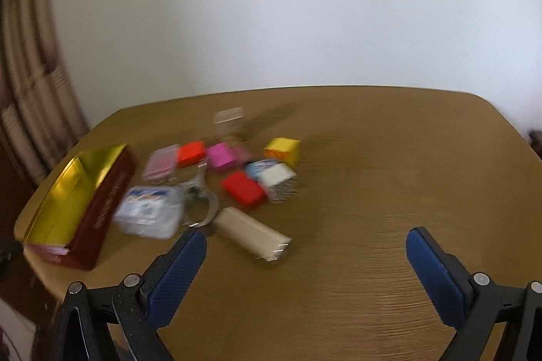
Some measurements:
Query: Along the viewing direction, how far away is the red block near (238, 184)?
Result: 10.9 inches.
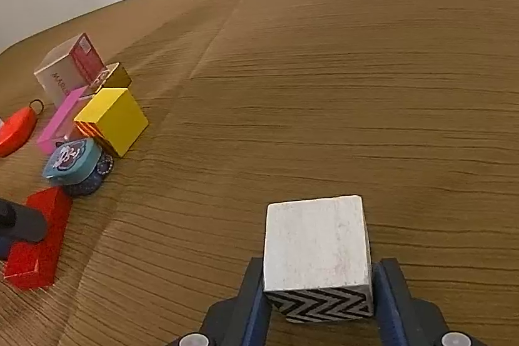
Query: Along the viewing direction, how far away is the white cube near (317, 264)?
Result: 3.8 inches.
